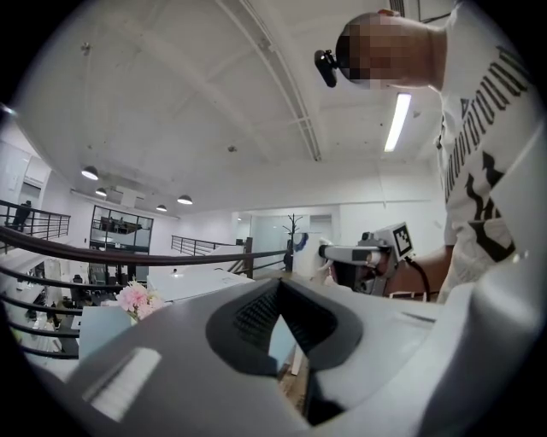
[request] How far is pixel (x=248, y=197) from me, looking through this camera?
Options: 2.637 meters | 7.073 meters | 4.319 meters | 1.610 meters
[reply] 4.319 meters
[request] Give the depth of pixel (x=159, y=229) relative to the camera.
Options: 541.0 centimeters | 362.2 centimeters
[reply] 541.0 centimeters
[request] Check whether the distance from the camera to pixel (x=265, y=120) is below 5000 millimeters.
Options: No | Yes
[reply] Yes
